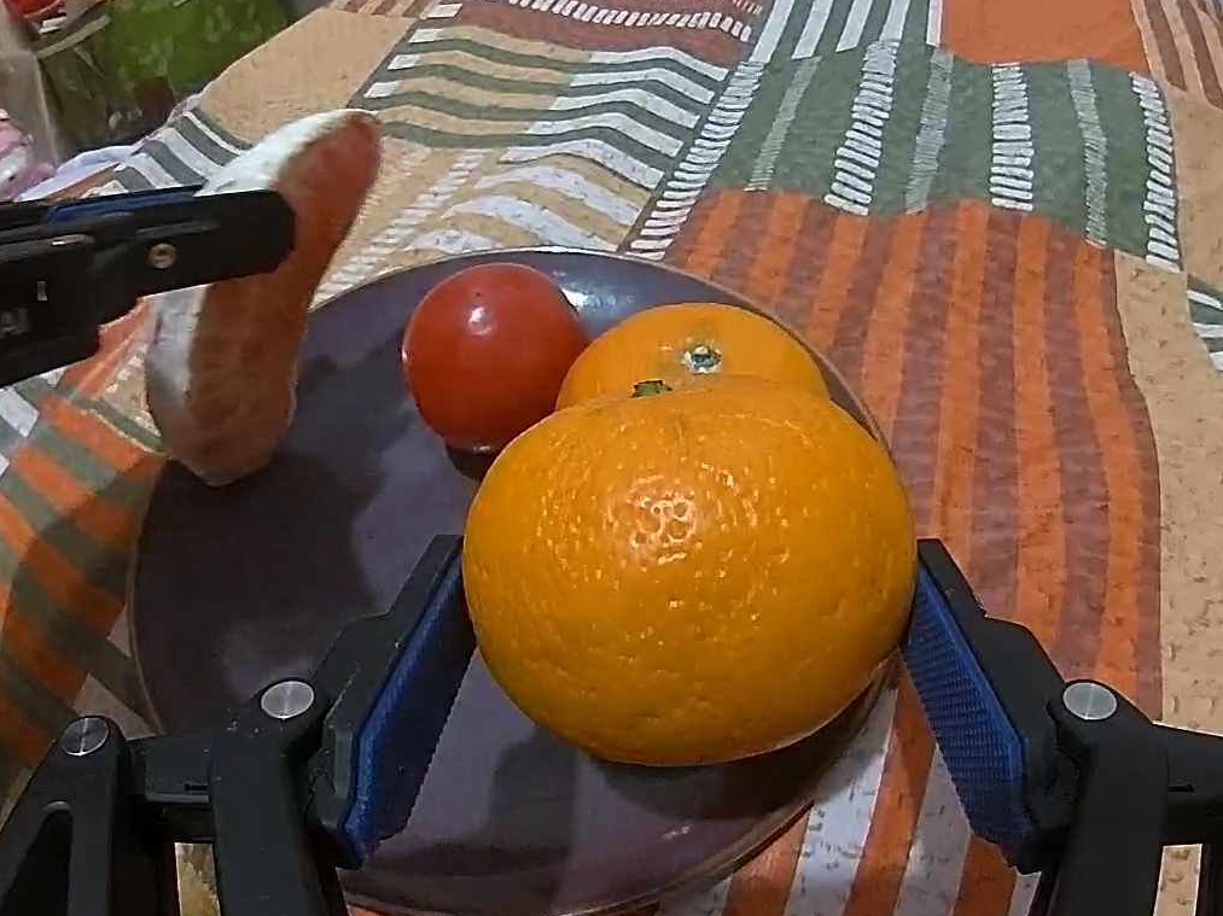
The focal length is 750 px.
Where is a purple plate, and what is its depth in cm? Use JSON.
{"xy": [525, 829], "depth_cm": 12.5}
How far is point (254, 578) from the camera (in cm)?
16.3
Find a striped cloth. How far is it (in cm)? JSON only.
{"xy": [1021, 187], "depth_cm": 25.6}
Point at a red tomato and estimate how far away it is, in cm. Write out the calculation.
Location: (493, 339)
Opposite edges: (415, 404), (564, 297)
Size in pixels = sqrt((564 - 415)^2 + (404 - 297)^2) = 183 px
True size: about 4.6 cm
Depth = focal length * true size / size in pixels = 750 * 4.6 / 183 = 18.9 cm
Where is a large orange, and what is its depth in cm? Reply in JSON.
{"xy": [687, 573], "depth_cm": 8.4}
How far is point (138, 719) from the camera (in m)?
0.140
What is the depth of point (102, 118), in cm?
113.2
